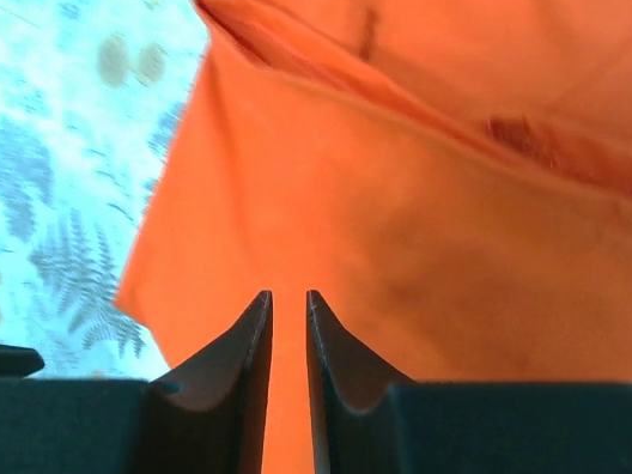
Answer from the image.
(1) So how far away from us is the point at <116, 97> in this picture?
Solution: 29.6 cm
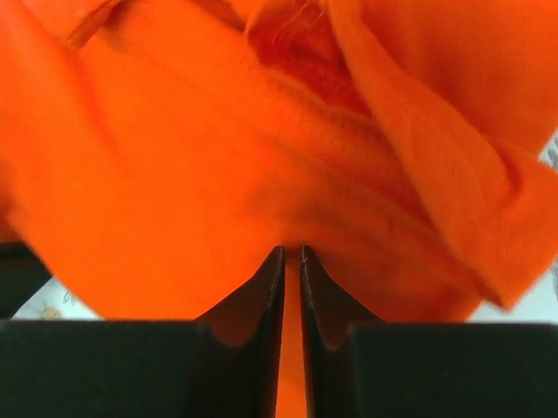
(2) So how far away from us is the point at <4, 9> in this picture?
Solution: 17.4 cm
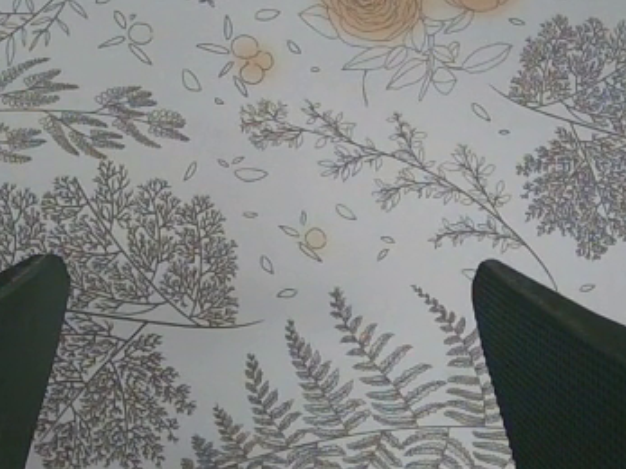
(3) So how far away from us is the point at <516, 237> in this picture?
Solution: 26.2 cm
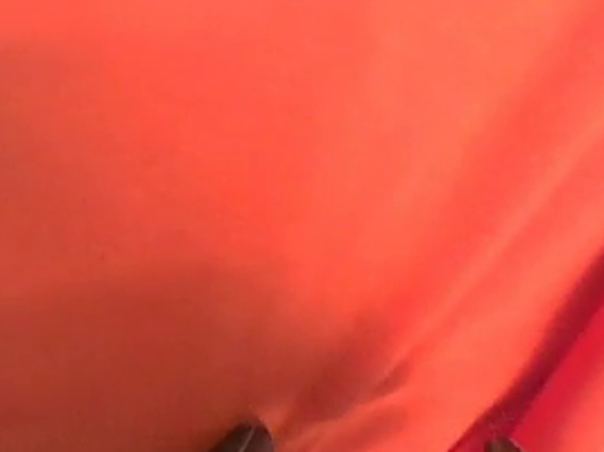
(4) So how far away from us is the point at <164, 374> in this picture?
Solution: 12.8 cm
